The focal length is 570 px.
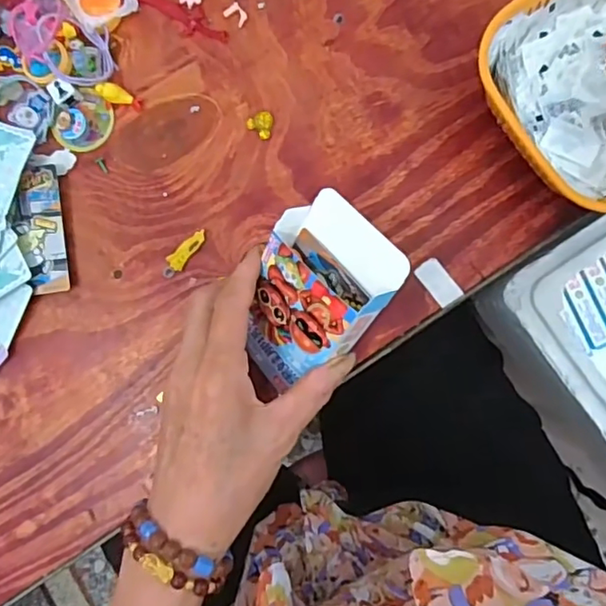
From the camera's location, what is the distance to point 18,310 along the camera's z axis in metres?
0.373

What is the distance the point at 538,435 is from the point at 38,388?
1.329ft

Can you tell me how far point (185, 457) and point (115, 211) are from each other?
0.624 feet

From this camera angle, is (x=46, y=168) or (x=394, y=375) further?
(x=394, y=375)

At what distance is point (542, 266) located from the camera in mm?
464

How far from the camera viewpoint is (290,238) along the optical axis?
1.043ft

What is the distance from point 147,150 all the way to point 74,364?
15.8 centimetres

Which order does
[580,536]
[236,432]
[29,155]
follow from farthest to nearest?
[580,536] > [29,155] > [236,432]

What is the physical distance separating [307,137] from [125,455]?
250 mm

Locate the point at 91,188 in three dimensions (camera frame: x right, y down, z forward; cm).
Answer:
(-14.9, -8.1, 38.7)

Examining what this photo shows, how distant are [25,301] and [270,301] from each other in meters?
0.178

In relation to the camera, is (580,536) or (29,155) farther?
(580,536)

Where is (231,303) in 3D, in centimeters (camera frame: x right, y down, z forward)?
(-3.8, 0.0, 29.5)

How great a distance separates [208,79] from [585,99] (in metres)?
0.241

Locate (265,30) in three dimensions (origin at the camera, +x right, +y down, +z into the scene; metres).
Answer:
(-0.026, -0.190, 0.389)

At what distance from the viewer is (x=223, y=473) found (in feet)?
0.911

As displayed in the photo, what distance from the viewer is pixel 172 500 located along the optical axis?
28.2cm

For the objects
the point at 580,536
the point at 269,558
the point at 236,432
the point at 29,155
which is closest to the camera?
the point at 236,432

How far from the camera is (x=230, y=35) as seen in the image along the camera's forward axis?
38.8cm

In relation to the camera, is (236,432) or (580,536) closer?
(236,432)

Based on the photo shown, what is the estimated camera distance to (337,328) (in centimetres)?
29.6

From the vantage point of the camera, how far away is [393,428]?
20.89 inches

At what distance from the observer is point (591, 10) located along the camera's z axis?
1.175ft
